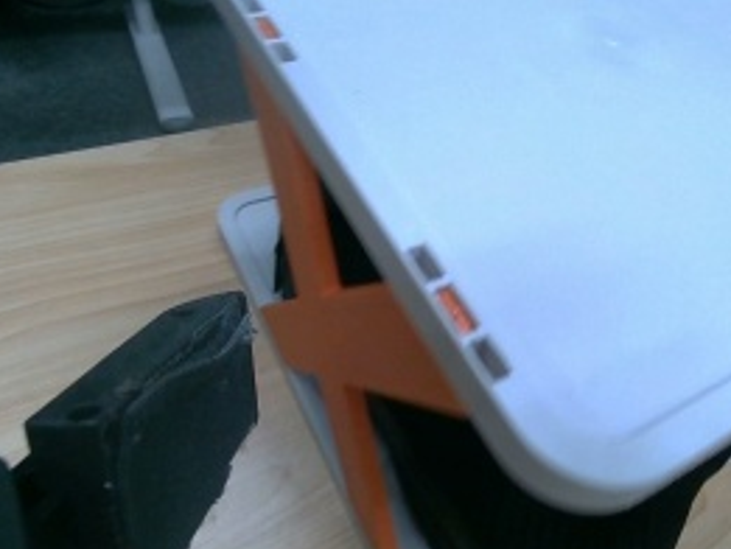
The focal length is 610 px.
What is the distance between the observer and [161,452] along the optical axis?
0.240 ft

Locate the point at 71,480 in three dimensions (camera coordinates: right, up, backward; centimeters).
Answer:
(-3.0, -2.1, -6.6)

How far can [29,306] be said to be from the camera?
33.5 cm

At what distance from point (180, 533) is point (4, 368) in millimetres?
268

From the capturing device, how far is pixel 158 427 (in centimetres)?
7.3

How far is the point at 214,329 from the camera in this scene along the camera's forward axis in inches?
3.40

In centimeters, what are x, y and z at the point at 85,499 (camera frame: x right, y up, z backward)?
(-2.9, -2.3, -6.7)

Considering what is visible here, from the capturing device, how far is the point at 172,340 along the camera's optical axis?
0.081 m

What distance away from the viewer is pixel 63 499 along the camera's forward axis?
0.219 feet

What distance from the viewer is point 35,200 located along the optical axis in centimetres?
38.7

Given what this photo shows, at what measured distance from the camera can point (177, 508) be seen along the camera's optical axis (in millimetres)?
77

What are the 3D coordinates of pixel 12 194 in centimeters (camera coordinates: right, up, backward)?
(-20.1, 4.6, -38.2)

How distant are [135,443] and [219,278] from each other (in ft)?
1.177

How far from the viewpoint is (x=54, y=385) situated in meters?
0.310
